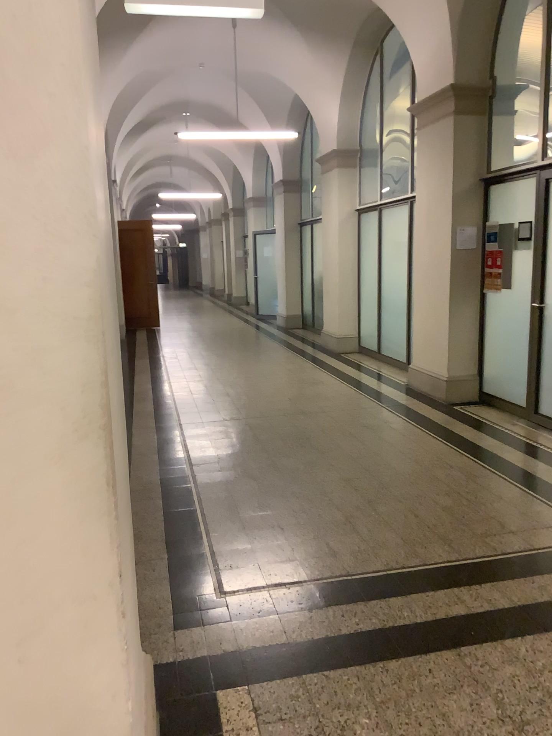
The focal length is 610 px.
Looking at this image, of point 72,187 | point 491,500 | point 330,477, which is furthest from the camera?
point 330,477

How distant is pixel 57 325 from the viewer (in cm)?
105

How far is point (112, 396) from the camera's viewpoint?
3.78 feet

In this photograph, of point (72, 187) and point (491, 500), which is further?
point (491, 500)

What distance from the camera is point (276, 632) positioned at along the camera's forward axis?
8.11 ft

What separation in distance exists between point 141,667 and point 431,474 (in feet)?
9.89

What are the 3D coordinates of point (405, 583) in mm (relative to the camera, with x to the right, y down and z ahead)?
(601, 1029, 2816)

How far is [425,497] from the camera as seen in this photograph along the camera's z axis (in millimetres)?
3807

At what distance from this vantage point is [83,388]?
107 cm

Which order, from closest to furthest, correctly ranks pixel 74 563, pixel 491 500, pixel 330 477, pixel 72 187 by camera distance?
pixel 72 187
pixel 74 563
pixel 491 500
pixel 330 477

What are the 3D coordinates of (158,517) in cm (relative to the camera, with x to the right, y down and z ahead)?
(-68, 92, 359)

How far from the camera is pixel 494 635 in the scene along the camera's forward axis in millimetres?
2426

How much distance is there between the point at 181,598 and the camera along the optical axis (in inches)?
107

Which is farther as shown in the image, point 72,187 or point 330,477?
point 330,477

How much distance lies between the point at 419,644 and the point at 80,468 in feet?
5.97

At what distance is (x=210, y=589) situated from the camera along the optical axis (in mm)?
2791

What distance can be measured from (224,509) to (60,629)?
8.55ft

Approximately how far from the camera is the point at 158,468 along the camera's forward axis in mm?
4387

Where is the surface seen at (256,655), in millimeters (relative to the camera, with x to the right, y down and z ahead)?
(-72, 1128, 2336)

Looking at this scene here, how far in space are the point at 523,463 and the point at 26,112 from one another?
4.12m

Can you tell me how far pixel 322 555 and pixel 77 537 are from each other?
2192 mm

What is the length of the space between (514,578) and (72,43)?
110 inches

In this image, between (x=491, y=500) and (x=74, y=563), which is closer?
(x=74, y=563)
